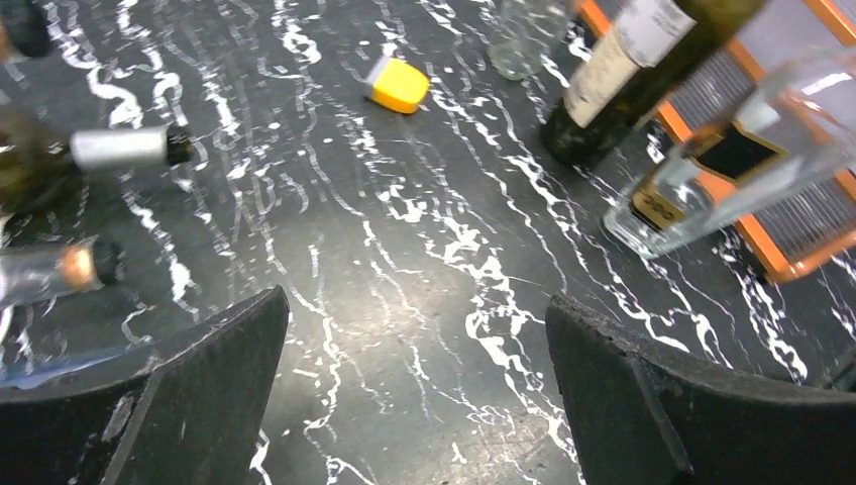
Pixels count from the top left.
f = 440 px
### side-to-side offset of the white label at pixel [652, 24] from fingertips
Use millimeters. Roughly is fine.
right 163 millimeters

### In 3D, how far are the fingertips from the wine bottle at pixel [45, 157] in millimeters? Roughly is fine.
289 millimeters

### Are the gripper fingertips closer than 550 millimeters to the small yellow block? Answer yes or no.
yes

### Determine if the end effector, advanced 540 millimeters along its pointing direction, would still be short of the white label at pixel [652, 24]. Answer yes or no.
no

